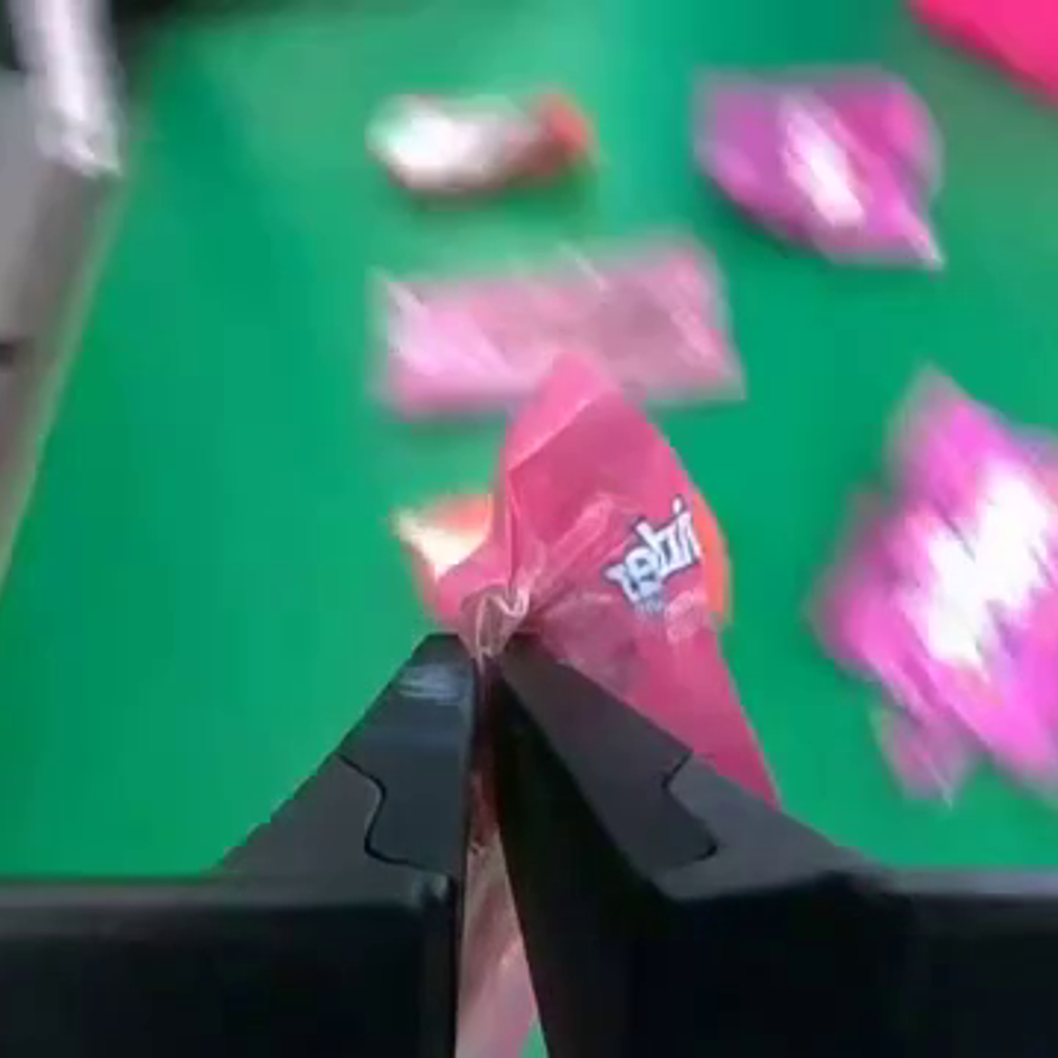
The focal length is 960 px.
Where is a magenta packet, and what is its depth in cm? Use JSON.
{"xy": [818, 145], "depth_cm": 32.8}
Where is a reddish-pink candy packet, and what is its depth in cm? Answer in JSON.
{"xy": [1030, 568], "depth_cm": 23.2}
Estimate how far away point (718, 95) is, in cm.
37.3
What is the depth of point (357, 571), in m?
0.29
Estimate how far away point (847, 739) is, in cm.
23.1
